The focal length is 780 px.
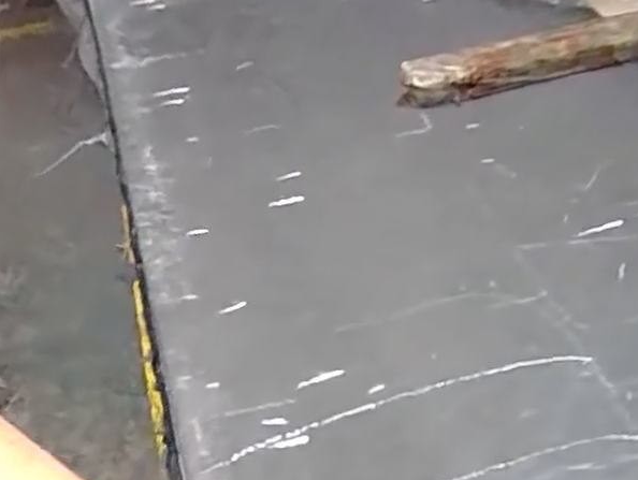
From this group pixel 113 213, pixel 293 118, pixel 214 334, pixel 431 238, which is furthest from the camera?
pixel 113 213

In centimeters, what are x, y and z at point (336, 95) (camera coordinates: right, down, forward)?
(1.7, -13.5, 72.8)

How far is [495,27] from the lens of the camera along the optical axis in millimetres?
813

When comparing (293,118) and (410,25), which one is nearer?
(293,118)

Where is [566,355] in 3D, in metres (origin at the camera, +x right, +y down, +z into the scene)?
(0.163, 0.077, 0.507)

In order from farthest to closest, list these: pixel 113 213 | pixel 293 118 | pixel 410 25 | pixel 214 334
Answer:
pixel 113 213 > pixel 410 25 > pixel 293 118 > pixel 214 334

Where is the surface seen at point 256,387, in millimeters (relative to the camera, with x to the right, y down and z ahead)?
(-40, 94, 493)

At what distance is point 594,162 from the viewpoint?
650 millimetres

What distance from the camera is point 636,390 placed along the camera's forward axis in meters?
0.486

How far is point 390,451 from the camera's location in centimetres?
45.8

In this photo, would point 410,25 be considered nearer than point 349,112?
No

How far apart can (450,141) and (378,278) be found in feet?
0.576

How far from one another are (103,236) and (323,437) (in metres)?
1.491

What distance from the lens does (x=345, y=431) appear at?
0.470 metres

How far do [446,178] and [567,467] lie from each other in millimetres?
274

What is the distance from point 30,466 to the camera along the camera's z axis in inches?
12.71

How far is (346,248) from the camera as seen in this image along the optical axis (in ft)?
1.934

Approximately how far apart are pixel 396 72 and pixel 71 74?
1938 millimetres

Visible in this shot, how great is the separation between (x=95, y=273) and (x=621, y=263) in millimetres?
1427

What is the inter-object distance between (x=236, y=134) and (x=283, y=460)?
325 millimetres

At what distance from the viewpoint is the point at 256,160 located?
66.5 cm

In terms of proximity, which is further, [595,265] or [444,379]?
[595,265]

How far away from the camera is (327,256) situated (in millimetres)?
584
